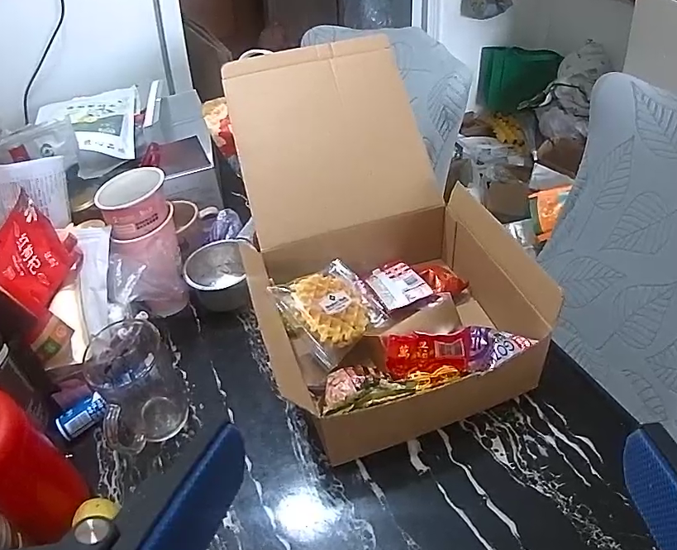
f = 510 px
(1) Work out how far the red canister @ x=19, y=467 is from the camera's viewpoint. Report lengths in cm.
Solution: 34.4 cm
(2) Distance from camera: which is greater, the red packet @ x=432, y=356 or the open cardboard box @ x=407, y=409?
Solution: the red packet
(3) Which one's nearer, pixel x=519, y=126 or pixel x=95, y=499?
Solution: pixel x=95, y=499
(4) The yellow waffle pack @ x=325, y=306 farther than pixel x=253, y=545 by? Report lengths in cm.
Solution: 10.8 cm
